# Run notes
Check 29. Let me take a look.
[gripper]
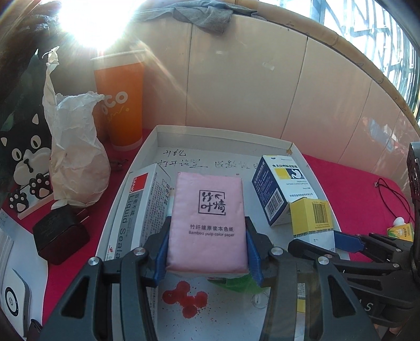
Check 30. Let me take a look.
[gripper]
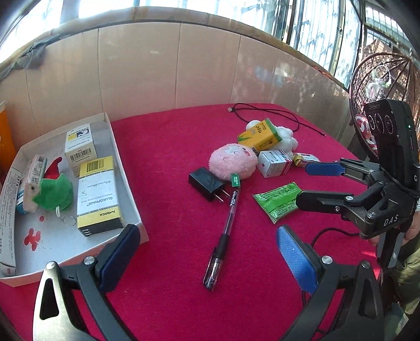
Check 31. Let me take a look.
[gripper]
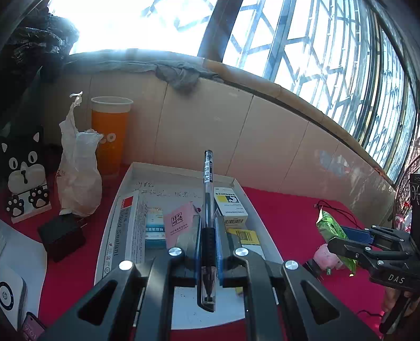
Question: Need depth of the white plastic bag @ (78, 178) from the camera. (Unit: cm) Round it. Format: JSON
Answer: {"value_cm": 17}

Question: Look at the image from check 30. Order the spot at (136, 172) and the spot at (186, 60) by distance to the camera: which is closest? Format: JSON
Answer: {"value": "spot at (136, 172)"}

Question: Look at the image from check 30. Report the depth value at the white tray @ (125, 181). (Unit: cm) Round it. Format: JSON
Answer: {"value_cm": 17}

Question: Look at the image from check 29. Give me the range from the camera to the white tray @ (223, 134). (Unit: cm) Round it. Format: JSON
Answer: {"value_cm": 27}

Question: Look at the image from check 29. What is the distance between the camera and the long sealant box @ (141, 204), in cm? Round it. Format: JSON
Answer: {"value_cm": 13}

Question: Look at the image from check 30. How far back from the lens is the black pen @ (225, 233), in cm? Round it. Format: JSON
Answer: {"value_cm": 17}

